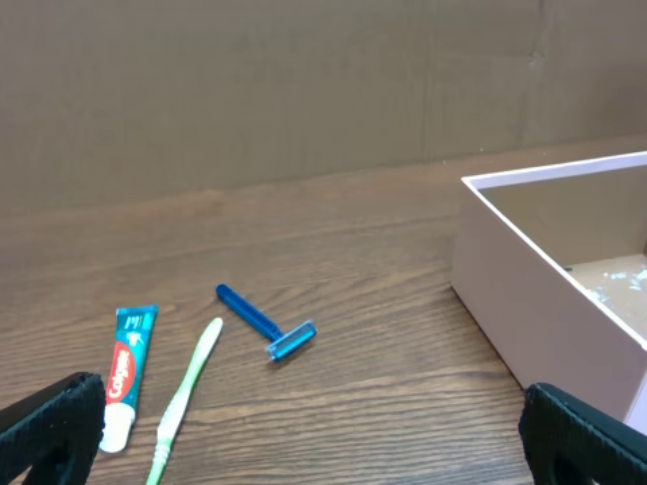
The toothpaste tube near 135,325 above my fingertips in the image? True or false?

True.

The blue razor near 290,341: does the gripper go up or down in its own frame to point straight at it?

In the gripper's own frame, the vertical direction toward the blue razor near 290,341 is down.

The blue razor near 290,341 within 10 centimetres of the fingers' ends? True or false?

false

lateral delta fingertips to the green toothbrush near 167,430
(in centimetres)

9.2 centimetres left to line up with the green toothbrush near 167,430.

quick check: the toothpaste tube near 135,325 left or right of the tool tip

Confirmed: left.

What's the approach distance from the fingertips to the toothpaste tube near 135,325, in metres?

About 0.222 metres along the axis.

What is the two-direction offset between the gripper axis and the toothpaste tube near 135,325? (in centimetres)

In gripper coordinates, pointing the fingers straight at the toothpaste tube near 135,325 calls for a shift of 14.4 centimetres left and 14.6 centimetres down.

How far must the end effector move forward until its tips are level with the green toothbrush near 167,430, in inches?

Around 5.0 inches to go.

